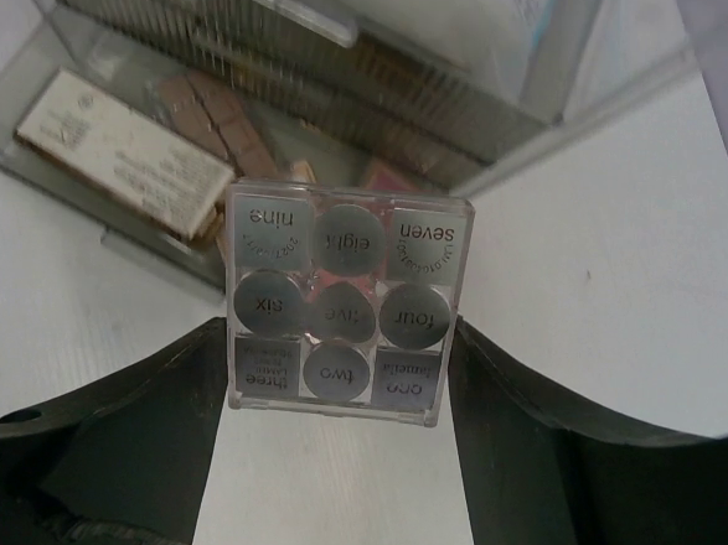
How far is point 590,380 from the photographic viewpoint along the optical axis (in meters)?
0.355

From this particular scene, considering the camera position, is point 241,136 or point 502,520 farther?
point 241,136

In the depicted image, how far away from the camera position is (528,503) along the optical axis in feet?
0.248

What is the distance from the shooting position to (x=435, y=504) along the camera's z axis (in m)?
0.321

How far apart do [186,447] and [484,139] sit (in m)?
0.170

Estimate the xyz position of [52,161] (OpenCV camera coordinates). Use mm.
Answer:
(-181, -65, 279)

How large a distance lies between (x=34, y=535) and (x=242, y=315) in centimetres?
6.9

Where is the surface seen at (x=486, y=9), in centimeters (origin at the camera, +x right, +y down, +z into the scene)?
(4.6, -9.9, 18.1)

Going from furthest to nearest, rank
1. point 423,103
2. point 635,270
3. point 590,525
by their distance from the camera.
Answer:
point 635,270
point 423,103
point 590,525

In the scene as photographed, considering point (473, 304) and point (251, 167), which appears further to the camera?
point (473, 304)

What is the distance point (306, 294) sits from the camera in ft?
0.398

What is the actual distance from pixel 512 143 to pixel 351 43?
0.077 meters

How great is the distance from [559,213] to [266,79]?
9.35 inches

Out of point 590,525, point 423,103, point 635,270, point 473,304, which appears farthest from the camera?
point 635,270

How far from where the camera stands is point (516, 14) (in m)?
0.187

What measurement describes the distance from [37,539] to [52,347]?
0.856 ft

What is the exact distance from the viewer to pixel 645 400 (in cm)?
36.3

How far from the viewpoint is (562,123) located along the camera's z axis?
18.6 cm

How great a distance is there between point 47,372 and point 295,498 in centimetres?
16.6

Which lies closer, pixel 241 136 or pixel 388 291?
pixel 388 291

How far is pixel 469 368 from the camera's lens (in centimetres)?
11.4

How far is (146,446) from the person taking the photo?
0.086m

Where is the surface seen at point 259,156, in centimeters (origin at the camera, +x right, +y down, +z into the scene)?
(-6.2, -6.9, 28.9)
